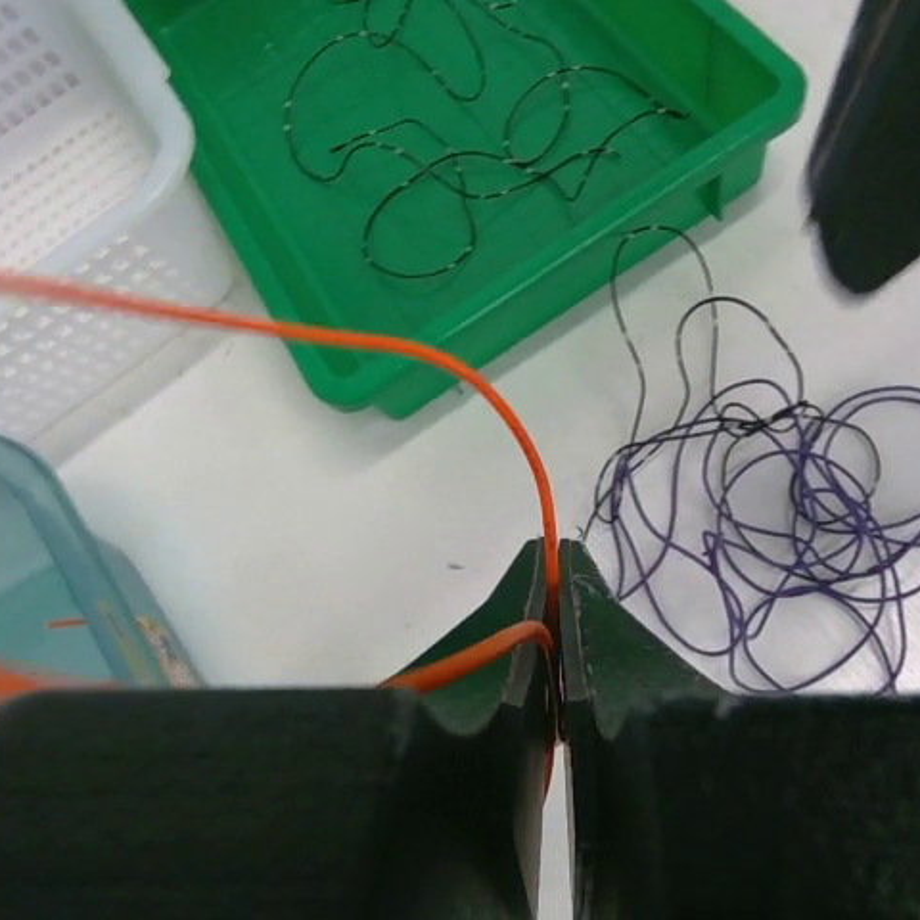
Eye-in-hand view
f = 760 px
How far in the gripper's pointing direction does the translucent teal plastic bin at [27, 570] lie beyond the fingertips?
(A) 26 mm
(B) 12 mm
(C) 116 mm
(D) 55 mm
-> (C)
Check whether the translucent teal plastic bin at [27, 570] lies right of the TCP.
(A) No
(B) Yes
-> (A)
